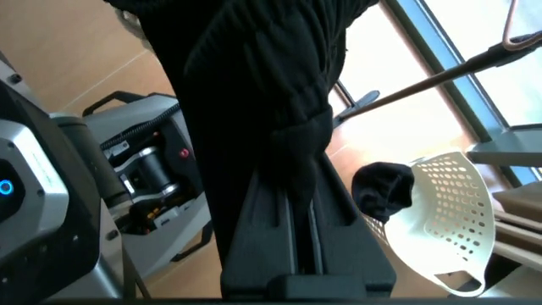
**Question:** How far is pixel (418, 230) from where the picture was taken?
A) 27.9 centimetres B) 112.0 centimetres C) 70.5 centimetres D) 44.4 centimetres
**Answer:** B)

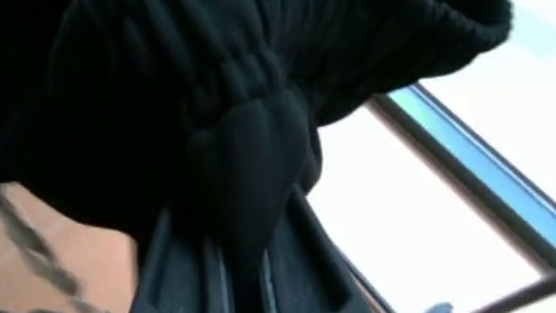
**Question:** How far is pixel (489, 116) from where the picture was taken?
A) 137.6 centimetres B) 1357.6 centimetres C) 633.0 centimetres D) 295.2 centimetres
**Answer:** A)

